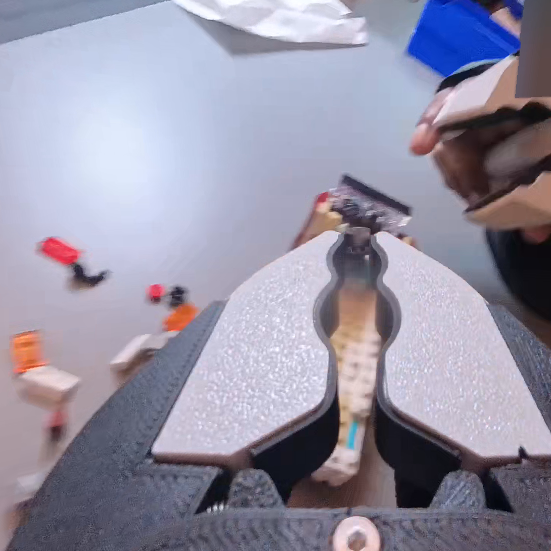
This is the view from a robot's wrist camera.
Seen from the camera, the point at (506,2) lies at a depth of 0.825 m.
The range from the camera to the point at (306,334) is 0.087 m.
A string stretched from the point at (312,409) to the point at (79,18) would measure 0.401 m.
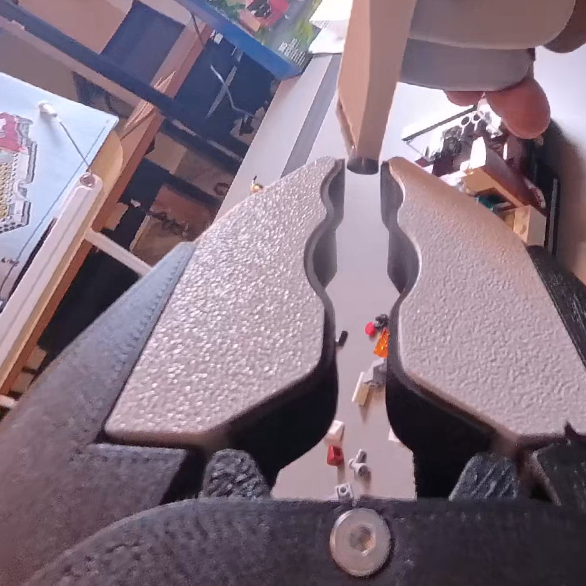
Seen from the camera, the point at (148,336) lies at a depth of 0.083 m.
The range from the camera to the point at (199,354) is 0.079 m.
A string stretched from the point at (368,560) to the point at (148,336) would measure 0.044 m.
